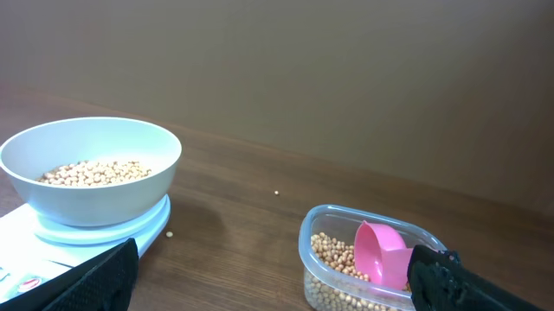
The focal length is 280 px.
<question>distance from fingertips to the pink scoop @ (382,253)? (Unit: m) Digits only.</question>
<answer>0.204</answer>
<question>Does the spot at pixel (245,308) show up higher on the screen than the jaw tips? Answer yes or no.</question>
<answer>No</answer>
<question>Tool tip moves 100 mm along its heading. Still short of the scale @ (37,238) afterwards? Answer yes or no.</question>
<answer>Yes</answer>
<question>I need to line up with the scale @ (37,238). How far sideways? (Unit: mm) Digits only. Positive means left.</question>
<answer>236</answer>
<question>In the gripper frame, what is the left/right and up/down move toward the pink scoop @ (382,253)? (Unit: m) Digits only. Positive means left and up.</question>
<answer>(-0.100, -0.122)</answer>
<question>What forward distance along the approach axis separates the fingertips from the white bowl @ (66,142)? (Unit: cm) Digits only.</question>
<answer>24.3</answer>
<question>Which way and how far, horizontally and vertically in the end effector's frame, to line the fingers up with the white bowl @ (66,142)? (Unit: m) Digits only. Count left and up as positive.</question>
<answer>(0.257, -0.056)</answer>
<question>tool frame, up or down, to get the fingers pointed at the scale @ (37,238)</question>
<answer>down</answer>
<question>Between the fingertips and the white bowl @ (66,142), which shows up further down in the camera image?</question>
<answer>The fingertips</answer>
